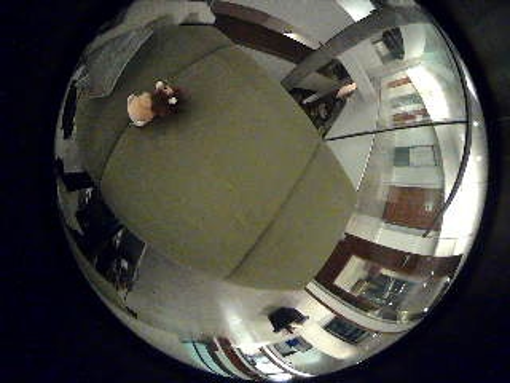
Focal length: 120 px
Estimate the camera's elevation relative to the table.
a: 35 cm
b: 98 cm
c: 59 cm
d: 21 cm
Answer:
a
